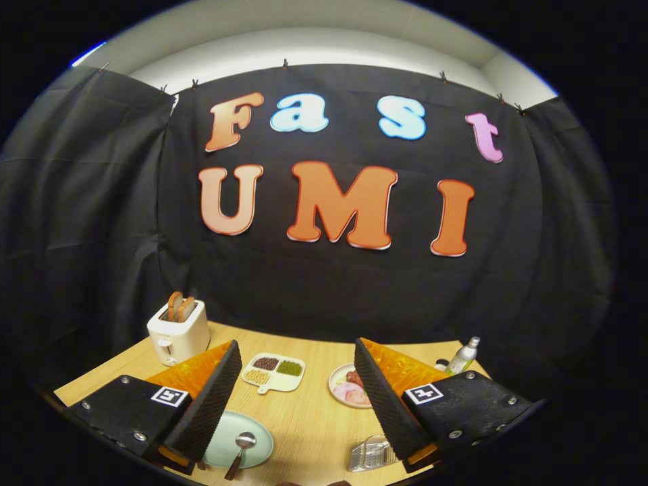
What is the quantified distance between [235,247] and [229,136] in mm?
580

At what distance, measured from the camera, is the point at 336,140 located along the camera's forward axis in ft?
2.496

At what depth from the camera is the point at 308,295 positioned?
0.838m

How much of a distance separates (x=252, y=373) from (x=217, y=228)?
2.211 feet

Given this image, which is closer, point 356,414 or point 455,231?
point 356,414

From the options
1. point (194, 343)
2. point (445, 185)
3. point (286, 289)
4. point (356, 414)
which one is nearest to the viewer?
point (356, 414)

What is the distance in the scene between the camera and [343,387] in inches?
18.04

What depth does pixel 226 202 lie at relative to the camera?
848 millimetres

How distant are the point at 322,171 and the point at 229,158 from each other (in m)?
0.417

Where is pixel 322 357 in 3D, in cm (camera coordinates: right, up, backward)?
(0.7, -42.6, -63.2)

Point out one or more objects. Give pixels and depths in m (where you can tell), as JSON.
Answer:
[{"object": "white toaster", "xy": [177, 330], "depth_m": 0.428}, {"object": "white divided dish", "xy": [273, 371], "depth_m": 0.516}, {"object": "bottle", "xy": [464, 356], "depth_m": 0.414}, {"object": "pale green plate", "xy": [261, 446]}, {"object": "wire cutlery holder", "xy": [372, 453]}]

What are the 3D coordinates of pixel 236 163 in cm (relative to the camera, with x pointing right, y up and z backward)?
(-35.7, 38.9, -82.6)

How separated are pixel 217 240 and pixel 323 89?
90.6 centimetres

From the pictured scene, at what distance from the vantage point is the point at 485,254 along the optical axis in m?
0.715

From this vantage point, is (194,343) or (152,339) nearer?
(152,339)

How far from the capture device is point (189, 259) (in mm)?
918

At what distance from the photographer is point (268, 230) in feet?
2.742

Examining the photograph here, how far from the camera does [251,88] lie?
777mm
